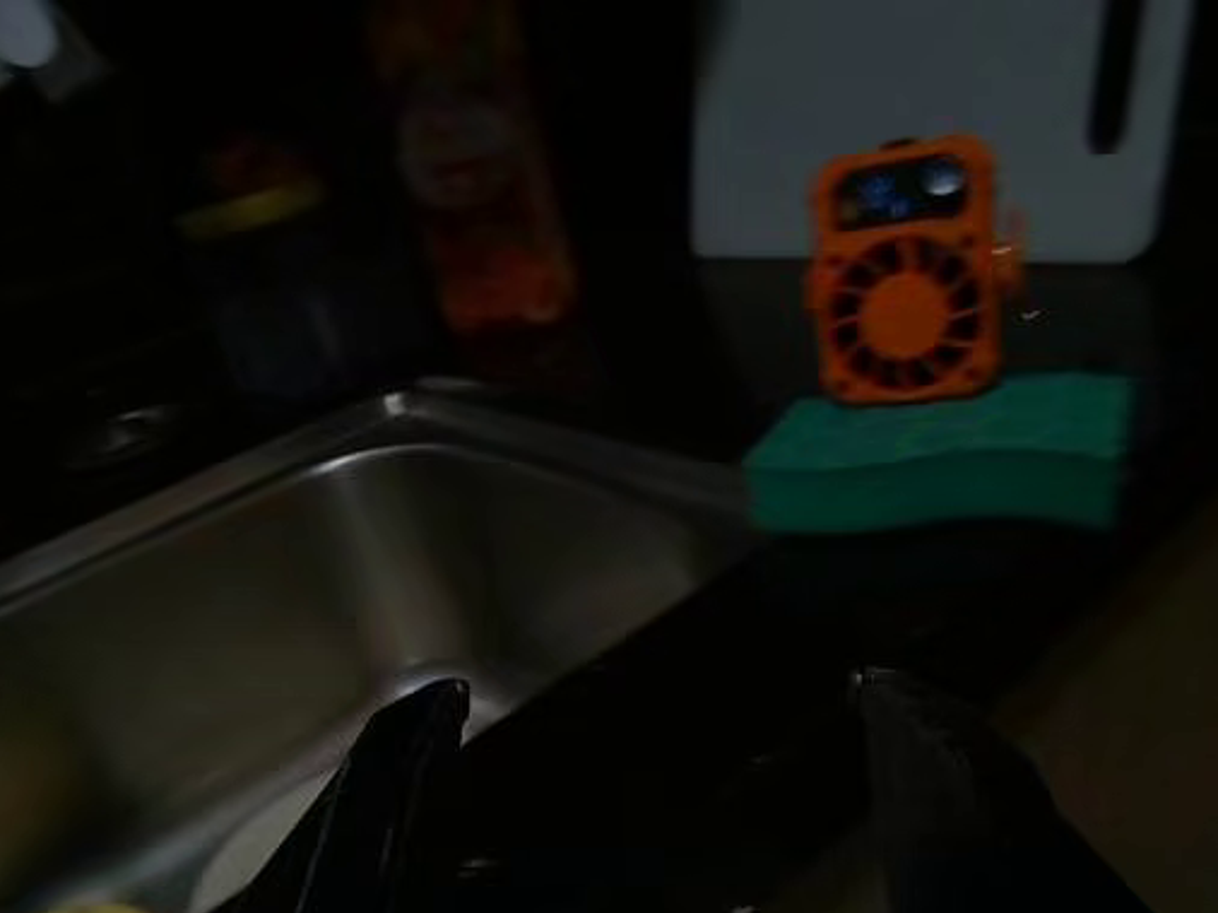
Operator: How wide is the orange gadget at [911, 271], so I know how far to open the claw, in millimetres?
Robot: Maybe 68 millimetres.
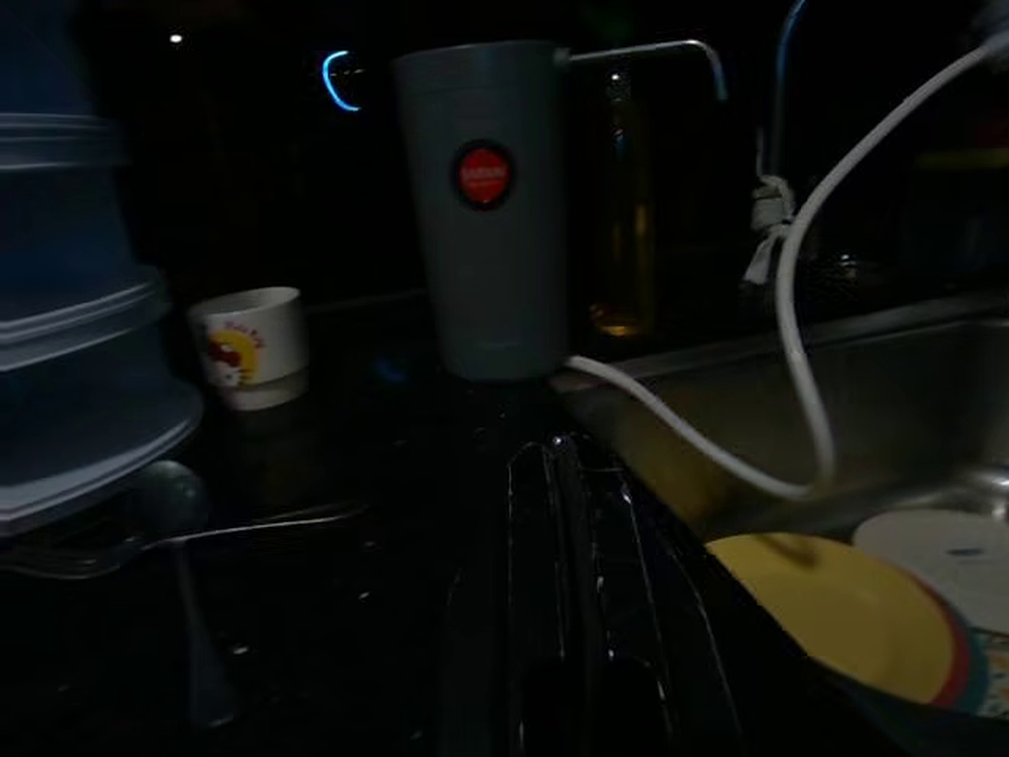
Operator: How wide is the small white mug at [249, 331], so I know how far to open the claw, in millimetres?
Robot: Maybe 74 millimetres.
